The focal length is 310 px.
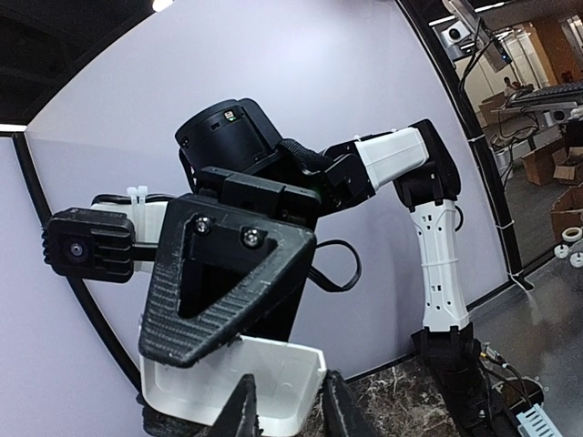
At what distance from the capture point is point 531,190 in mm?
2504

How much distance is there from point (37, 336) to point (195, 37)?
76.6 cm

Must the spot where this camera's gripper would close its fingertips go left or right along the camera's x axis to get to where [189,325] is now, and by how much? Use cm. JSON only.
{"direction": "left", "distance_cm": 2.9}

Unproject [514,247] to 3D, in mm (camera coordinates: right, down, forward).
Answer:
(523, 63, 575)

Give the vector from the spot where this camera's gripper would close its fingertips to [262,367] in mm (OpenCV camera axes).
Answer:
(-9, -9, -4)

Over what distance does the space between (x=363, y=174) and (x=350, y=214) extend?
1.199 feet

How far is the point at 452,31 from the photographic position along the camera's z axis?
490 millimetres

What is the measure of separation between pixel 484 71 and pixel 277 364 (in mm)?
4224

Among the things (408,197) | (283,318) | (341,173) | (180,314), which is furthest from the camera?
(408,197)

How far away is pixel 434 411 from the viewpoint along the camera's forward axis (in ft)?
1.366

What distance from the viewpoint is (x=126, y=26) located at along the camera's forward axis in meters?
2.000

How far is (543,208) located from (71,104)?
3.210m

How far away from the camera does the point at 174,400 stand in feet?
0.290

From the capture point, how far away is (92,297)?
2.439ft

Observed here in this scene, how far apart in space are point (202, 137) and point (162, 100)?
0.500 m

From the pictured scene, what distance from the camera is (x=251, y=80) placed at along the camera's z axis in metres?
0.590

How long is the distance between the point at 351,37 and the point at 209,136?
49.9cm

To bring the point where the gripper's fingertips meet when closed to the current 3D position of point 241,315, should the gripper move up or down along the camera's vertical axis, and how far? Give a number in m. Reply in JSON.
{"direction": "up", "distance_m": 0.026}

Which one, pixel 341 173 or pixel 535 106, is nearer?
pixel 341 173

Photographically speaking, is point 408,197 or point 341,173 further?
point 408,197

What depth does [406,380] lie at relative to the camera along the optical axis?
1.738 ft

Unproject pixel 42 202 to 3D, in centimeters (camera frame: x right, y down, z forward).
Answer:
(-66.6, -4.7, 68.4)

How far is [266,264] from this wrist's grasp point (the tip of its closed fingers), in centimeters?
4.2

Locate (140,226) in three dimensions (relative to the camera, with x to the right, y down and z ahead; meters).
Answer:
(-0.080, 0.004, 0.162)

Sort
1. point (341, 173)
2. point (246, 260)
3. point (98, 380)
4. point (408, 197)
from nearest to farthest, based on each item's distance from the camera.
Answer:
point (246, 260), point (341, 173), point (408, 197), point (98, 380)

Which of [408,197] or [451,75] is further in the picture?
[451,75]

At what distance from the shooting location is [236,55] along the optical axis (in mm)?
582
